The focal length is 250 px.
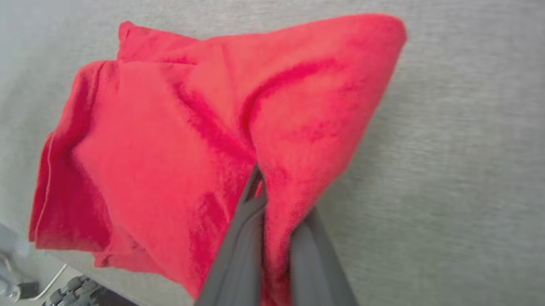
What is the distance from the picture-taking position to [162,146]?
0.477 ft

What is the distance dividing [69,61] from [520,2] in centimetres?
37.0

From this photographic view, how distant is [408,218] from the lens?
0.436 feet

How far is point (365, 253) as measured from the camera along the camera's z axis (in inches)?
5.45

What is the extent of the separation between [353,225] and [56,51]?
0.346m

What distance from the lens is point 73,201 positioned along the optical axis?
0.594 feet

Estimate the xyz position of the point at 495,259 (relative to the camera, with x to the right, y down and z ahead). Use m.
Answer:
(0.109, 0.052, 0.117)

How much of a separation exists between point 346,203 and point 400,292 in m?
0.053

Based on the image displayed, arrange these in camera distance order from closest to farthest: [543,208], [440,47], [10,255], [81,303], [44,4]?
[543,208]
[440,47]
[44,4]
[81,303]
[10,255]

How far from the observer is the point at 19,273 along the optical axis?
740 mm

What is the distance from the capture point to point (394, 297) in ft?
0.432

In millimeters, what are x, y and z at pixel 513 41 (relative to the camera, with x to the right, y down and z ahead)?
(129, -60, 127)

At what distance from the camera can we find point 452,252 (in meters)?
0.124

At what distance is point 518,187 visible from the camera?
118mm

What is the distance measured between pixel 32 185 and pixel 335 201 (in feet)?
0.982

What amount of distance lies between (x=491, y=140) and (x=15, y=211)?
40.9 cm

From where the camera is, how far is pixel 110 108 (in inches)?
6.72

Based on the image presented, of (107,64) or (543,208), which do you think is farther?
(107,64)

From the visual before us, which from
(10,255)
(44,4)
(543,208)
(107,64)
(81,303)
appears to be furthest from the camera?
(10,255)

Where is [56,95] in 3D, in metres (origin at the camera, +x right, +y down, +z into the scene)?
(-0.220, -0.059, 0.250)

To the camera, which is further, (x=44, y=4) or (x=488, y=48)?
(x=44, y=4)

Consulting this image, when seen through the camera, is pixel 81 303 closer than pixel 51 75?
No

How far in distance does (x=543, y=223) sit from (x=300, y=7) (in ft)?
0.600
